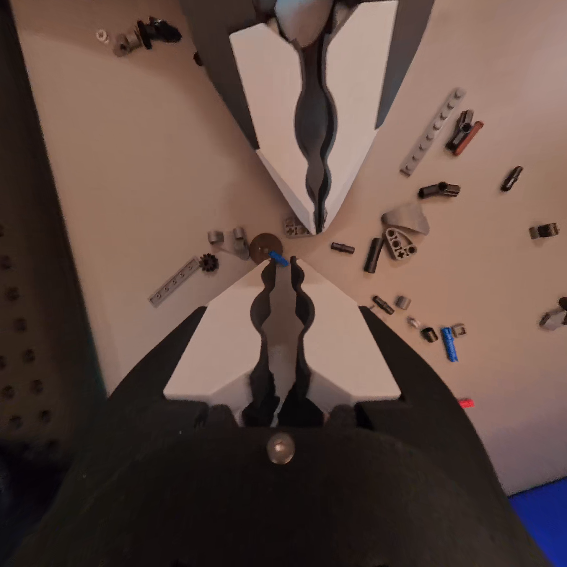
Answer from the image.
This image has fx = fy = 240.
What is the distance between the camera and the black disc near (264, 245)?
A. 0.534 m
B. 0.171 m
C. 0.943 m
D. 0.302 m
B
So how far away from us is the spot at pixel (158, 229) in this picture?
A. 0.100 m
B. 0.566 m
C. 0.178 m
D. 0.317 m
C
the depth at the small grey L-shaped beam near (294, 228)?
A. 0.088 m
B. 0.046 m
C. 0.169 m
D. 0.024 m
C
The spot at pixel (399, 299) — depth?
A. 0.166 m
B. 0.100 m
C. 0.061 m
A
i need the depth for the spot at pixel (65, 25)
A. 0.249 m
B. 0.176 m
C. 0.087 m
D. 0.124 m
B
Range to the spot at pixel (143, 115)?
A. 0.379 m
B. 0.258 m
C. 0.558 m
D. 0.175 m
D
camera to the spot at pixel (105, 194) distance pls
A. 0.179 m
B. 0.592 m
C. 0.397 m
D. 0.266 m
A
